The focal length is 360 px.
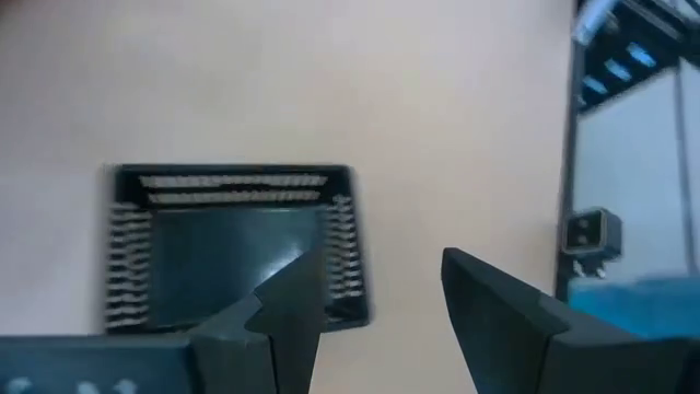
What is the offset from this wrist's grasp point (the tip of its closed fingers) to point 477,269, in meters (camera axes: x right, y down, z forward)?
(0.021, -0.002, -0.022)

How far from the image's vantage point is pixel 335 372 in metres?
0.270

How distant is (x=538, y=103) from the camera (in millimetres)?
432

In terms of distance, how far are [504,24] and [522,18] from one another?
3.8 centimetres

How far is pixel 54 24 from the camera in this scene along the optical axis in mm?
270

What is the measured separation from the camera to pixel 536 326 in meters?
0.061

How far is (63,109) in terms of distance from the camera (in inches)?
10.08

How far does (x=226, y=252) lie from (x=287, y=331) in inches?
8.64

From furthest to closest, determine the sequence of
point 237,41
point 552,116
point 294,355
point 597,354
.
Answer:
1. point 552,116
2. point 237,41
3. point 294,355
4. point 597,354

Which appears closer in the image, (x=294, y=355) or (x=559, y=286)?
(x=294, y=355)

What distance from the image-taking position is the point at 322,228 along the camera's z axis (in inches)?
11.68

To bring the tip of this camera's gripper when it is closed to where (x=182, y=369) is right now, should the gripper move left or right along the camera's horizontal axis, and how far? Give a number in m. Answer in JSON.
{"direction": "left", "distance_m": 0.027}

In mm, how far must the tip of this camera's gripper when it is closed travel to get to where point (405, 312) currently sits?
210

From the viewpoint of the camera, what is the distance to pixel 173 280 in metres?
0.250

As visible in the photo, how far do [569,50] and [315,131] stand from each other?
0.397 metres

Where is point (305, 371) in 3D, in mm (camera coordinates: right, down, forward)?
(-11, 39, 81)

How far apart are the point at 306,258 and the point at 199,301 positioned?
7.56 inches

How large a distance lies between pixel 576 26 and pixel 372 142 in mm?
400

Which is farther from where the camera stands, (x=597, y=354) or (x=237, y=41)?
(x=237, y=41)

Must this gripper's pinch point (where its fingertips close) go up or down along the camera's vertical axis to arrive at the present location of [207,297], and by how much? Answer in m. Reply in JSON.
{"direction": "down", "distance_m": 0.051}

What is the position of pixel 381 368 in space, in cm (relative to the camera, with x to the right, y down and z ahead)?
(2.3, 13.4, 28.3)

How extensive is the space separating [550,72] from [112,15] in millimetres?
485

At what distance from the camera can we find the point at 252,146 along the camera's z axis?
0.296m

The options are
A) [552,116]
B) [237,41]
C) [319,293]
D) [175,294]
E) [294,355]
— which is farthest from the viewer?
[552,116]

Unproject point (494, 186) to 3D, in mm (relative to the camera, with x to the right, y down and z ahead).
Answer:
(149, -15, 372)

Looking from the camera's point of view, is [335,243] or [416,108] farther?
[416,108]

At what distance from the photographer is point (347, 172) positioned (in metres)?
0.257
